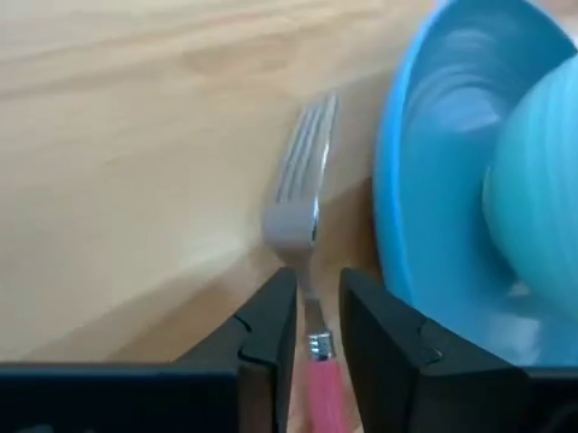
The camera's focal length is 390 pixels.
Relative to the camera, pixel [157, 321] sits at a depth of 12.3 cm.
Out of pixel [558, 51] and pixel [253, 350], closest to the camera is pixel [253, 350].
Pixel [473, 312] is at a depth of 19.6 cm.
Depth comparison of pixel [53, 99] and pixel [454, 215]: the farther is pixel [454, 215].
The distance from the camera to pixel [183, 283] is 12.9 cm.
